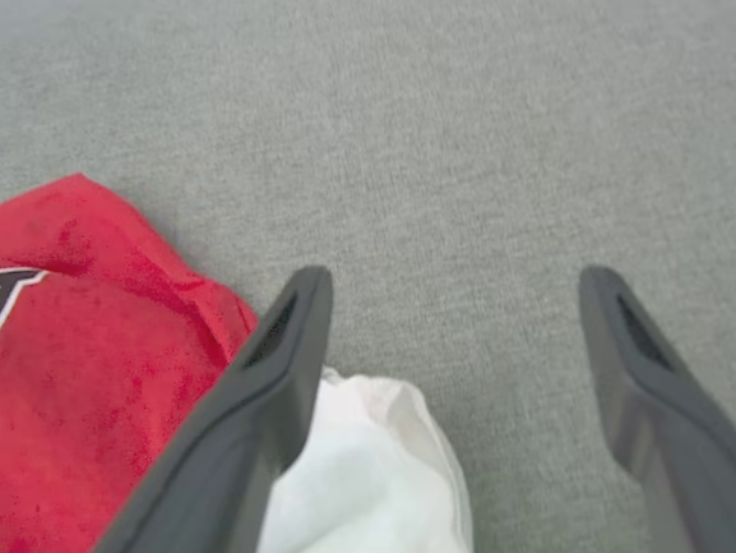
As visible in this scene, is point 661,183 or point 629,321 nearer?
point 629,321

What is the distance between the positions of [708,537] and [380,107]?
0.221m

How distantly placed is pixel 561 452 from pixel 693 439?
0.383 ft

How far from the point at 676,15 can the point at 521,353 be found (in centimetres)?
17.4

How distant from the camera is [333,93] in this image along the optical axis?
267 mm

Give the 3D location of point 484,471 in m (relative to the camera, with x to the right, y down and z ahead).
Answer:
(0.034, 0.057, 0.182)

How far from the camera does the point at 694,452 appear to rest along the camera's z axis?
0.068 m

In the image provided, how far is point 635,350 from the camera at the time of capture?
0.270 ft

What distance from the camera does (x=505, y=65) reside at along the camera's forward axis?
0.842 ft

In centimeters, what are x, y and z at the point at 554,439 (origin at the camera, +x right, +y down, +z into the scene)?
(5.5, 4.9, 18.2)

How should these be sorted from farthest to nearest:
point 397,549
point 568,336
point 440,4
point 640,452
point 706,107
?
point 440,4 → point 706,107 → point 568,336 → point 397,549 → point 640,452

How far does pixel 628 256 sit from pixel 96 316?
0.560 ft

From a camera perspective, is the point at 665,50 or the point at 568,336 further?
the point at 665,50

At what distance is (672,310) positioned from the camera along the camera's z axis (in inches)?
7.53

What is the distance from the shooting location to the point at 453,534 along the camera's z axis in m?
0.163

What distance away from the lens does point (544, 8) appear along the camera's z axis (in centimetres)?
27.1

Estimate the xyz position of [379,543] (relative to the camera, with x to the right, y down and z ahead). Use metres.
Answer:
(0.003, 0.070, 0.167)

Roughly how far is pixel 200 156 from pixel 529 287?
0.146m

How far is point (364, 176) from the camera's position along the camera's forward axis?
24.1cm

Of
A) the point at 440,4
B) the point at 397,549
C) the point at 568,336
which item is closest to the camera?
the point at 397,549

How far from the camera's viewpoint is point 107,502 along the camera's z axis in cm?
16.8

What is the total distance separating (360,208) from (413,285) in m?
0.039

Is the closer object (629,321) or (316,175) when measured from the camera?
(629,321)
